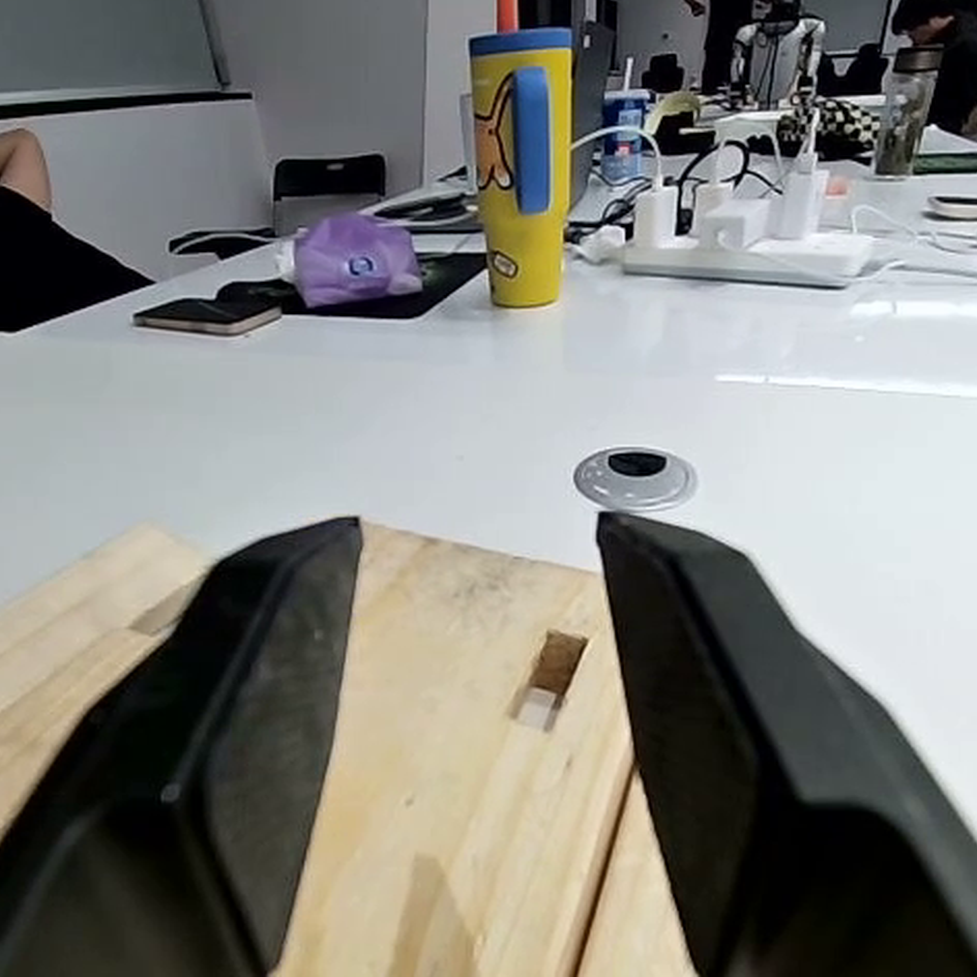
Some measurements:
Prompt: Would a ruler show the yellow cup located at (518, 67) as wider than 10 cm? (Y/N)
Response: N

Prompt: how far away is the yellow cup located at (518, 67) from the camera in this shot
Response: 47.8 cm

